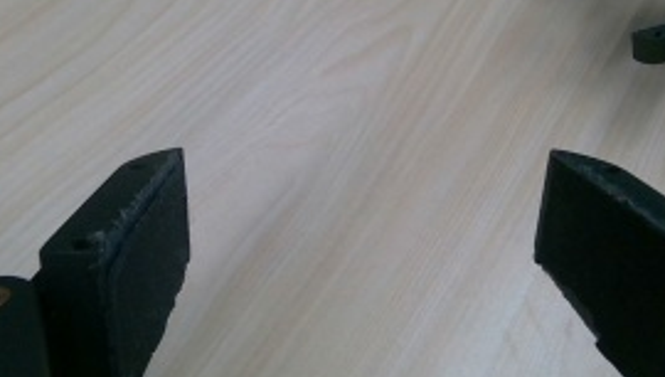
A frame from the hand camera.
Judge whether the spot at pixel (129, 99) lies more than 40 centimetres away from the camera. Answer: No.
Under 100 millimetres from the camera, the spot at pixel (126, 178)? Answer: Yes.
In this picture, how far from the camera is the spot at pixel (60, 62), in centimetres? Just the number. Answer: 27.5
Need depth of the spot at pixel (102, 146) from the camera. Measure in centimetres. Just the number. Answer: 26.1
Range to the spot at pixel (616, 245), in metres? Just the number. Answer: 0.081
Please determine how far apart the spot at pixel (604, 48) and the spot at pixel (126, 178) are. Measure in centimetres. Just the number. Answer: 34.4
